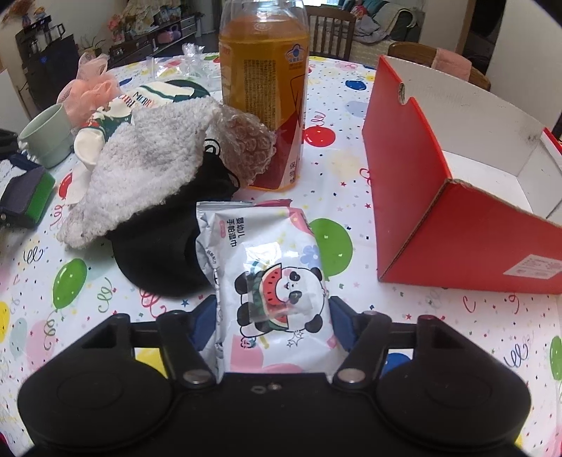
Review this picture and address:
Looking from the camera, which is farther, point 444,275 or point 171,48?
point 171,48

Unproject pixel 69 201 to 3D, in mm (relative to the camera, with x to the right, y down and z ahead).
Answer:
(-231, -43, 223)

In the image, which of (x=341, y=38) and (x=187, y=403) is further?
(x=341, y=38)

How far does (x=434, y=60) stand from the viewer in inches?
25.52

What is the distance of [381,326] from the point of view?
3.51 inches

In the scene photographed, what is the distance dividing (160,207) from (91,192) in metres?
0.08

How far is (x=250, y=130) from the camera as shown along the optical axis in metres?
0.16

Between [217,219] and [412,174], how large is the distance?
4.86 inches

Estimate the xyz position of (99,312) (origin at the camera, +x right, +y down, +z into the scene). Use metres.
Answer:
(-0.139, 0.058, 0.168)

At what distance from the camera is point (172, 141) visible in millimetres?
181

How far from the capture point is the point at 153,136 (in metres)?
0.19

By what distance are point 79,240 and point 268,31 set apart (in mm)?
211

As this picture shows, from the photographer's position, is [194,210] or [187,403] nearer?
[187,403]

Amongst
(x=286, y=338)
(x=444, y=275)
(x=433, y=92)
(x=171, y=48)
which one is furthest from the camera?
(x=171, y=48)

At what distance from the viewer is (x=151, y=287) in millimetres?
174

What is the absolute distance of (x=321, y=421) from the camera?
4.6cm

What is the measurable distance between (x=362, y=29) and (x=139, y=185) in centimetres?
180.6

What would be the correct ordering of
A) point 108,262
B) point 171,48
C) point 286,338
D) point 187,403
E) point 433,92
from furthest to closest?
1. point 171,48
2. point 433,92
3. point 108,262
4. point 286,338
5. point 187,403

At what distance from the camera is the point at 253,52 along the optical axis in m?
0.13

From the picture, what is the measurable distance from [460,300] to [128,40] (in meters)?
3.50

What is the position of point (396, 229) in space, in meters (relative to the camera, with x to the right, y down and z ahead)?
(0.081, -0.006, 0.162)

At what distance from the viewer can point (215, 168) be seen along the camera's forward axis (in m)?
0.19

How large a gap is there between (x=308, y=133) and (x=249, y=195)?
0.12m
